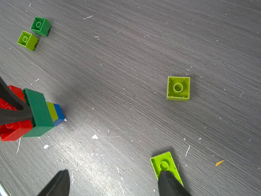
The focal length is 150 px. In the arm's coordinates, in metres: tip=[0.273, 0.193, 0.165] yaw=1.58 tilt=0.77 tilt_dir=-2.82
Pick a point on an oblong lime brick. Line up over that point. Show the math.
Oblong lime brick: pixel (163, 163)
Spot straight below the gripper: (145, 153)
Offset right in the picture ≈ 0.027 m
Offset up in the picture ≈ -0.011 m
Picture right, in the arm's axes = (cos(yaw), sin(yaw)) = (cos(1.58), sin(1.58)) = (-0.009, 1.000)
Picture up, in the arm's axes = (-sin(yaw), cos(yaw)) = (-1.000, -0.009)
Move = offset right * picture right + offset up * picture up = 0.027 * (-0.009, 1.000) + (-0.011) * (-1.000, -0.009) = (0.011, 0.027) m
Goal = tip + move = (0.273, 0.193) + (0.011, 0.027) = (0.284, 0.220) m
Length of the move = sqrt(0.011^2 + 0.027^2) = 0.029 m
Lined up before moving (within 0.02 m)? 0.029 >= 0.02, so no
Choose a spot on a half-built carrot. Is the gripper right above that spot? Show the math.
Half-built carrot: pixel (41, 114)
Spot straight below the gripper: (145, 153)
Offset right in the picture ≈ -0.153 m
Offset up in the picture ≈ 0.054 m
Picture right, in the arm's axes = (cos(yaw), sin(yaw)) = (cos(1.58), sin(1.58)) = (-0.009, 1.000)
Picture up, in the arm's axes = (-sin(yaw), cos(yaw)) = (-1.000, -0.009)
Move = offset right * picture right + offset up * picture up = -0.153 * (-0.009, 1.000) + 0.054 * (-1.000, -0.009) = (-0.053, -0.153) m
Goal = tip + move = (0.273, 0.193) + (-0.053, -0.153) = (0.220, 0.040) m
Length of the move = sqrt((-0.053)^2 + (-0.153)^2) = 0.162 m
Lined up (within 0.02 m)? 0.162 >= 0.02, so no
